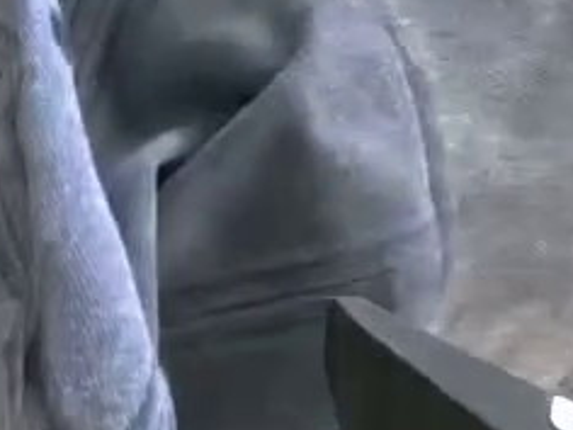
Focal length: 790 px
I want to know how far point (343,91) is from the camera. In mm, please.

135 millimeters

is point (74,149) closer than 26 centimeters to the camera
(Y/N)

Y

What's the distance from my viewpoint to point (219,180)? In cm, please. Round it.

13 centimeters

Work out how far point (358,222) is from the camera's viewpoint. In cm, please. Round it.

13 centimeters

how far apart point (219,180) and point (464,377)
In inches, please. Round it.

2 inches

